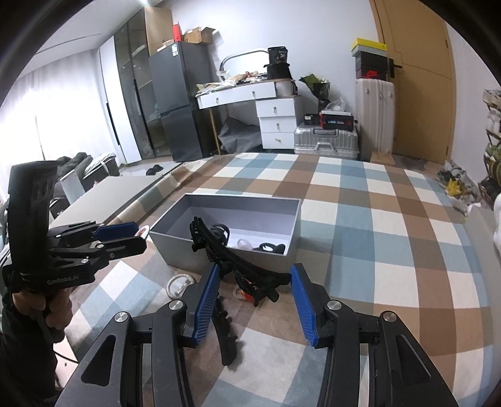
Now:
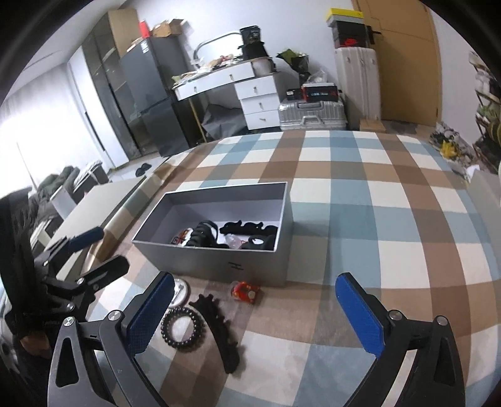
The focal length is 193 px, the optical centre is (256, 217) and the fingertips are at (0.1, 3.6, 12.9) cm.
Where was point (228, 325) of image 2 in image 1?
[230, 321]
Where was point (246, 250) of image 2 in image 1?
[257, 254]
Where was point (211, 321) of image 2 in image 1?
[215, 316]
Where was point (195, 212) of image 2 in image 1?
[209, 215]
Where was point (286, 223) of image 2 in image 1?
[295, 237]
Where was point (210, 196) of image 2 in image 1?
[226, 203]
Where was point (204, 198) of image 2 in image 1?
[219, 203]
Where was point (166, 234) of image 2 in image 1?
[179, 231]
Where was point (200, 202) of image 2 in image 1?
[215, 207]
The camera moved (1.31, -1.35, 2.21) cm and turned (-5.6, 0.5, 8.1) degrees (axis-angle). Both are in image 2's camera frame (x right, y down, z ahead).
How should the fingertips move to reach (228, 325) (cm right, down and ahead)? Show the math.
Match in image 1: (230, 321)
Lens distortion: too large to triangulate
Depth: about 17.1 cm
Right of the camera: about -2.8 cm
Down from the camera: about 10.8 cm
From the fingertips = (right, down, depth) - fingertips = (-2.8, 10.8, 17.1) - (0.1, 3.6, 12.9) = (-2.9, 7.2, 4.2) cm
Would closing now pinch that exact spot? no
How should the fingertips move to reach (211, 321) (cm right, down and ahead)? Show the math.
Match in image 1: (215, 316)
Lens distortion: too large to triangulate
Depth: about 16.7 cm
Right of the camera: about -4.4 cm
Down from the camera: about 10.3 cm
From the fingertips = (right, down, depth) - fingertips = (-4.4, 10.3, 16.7) - (0.1, 3.6, 12.9) = (-4.5, 6.7, 3.8) cm
Would closing now pinch that exact spot? no
